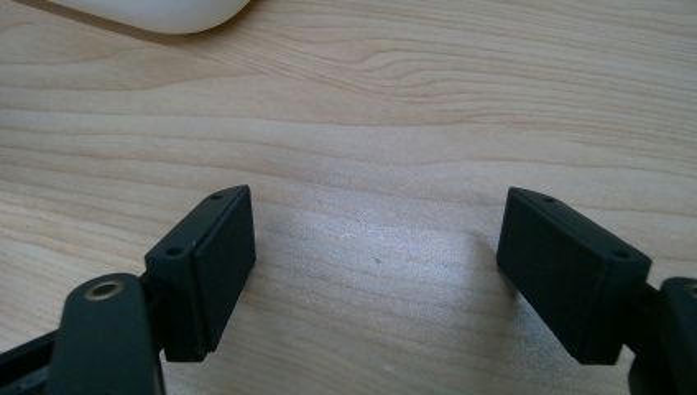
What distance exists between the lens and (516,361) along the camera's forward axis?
9.1 cm

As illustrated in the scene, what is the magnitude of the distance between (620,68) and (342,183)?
12.3 cm

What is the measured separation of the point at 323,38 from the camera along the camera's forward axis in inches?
5.81

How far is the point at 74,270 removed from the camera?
101 millimetres

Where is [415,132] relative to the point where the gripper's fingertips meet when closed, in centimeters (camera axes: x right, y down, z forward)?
(1.5, -2.9, 1.3)

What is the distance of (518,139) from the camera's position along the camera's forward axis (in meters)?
0.124

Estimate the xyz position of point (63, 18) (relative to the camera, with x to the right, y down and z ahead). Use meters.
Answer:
(-0.122, -0.077, 0.153)

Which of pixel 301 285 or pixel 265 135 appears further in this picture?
pixel 265 135

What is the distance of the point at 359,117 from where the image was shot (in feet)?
0.420

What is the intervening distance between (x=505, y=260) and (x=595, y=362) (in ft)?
0.109

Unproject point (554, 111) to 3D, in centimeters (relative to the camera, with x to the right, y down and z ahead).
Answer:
(7.6, -3.2, 13.1)

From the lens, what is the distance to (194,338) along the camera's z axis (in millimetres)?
61

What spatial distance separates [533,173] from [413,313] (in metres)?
0.062

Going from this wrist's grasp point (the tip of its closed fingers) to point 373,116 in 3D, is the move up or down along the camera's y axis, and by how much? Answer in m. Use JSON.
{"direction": "up", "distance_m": 0.036}

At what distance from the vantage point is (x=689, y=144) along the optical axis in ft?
0.406

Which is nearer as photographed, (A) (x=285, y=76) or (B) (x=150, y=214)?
(B) (x=150, y=214)

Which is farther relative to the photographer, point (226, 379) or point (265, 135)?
point (265, 135)

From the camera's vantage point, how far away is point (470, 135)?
0.409ft

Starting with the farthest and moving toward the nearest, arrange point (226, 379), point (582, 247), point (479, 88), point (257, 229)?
1. point (479, 88)
2. point (257, 229)
3. point (226, 379)
4. point (582, 247)

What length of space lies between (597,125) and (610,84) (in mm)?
24

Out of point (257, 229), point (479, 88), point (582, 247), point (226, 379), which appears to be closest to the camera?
point (582, 247)

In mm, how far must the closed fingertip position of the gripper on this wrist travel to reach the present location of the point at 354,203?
8

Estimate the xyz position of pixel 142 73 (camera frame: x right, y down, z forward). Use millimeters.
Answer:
(-80, -48, 138)

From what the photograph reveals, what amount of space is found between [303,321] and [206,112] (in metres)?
0.082

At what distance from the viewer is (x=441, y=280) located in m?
0.100

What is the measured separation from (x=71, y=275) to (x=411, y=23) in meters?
0.152

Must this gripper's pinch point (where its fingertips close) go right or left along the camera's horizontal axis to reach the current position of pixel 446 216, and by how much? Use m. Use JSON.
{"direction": "right", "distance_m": 0.021}
